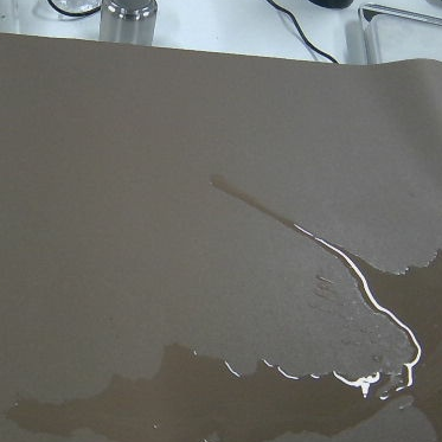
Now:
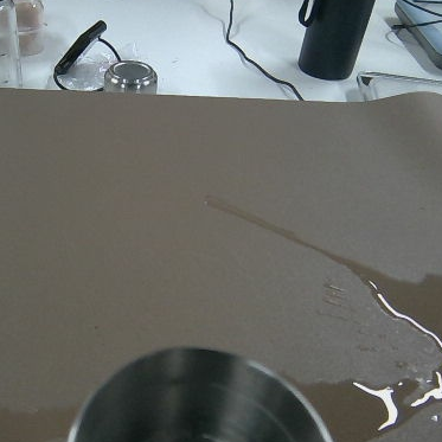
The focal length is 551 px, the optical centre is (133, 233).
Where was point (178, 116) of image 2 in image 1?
[183, 77]
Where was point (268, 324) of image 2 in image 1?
[264, 316]
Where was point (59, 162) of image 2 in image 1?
[67, 131]
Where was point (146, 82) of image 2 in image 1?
[145, 13]
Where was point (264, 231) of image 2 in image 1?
[265, 217]
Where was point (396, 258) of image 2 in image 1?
[382, 250]
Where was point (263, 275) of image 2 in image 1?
[262, 265]
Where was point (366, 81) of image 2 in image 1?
[368, 15]
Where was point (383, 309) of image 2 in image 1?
[366, 303]
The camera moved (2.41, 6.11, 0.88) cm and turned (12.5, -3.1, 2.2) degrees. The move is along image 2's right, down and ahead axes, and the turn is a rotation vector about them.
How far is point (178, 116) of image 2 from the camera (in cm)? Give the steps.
Same point in image 1: (183, 77)
Lens distortion: small
With the camera's turn undone = (183, 77) rotated by (-12.5, 3.1, -2.2) degrees = (207, 198)
Disparity in y = 198 - 116 = 82 px
Pixels from centre = 198 - 233 = -35 px
Depth = (focal length × move down - pixels from centre × move ahead) / disparity = (551 × 6.11 - (-35) × 0.88) / 82 = (3366.61 - (-30.8)) / 82 = 3397.41 / 82 = 41.4 cm
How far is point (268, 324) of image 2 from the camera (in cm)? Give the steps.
Same point in image 1: (264, 316)
Lens distortion: small
With the camera's turn undone = (264, 316) rotated by (-12.5, 3.1, -2.2) degrees = (311, 441)
Disparity in y = 441 - 324 = 117 px
Pixels from centre = 441 - 233 = 208 px
Depth = (focal length × move down - pixels from centre × move ahead) / disparity = (551 × 6.11 - 208 × 0.88) / 117 = (3366.61 - 183.04) / 117 = 3183.57 / 117 = 27.2 cm
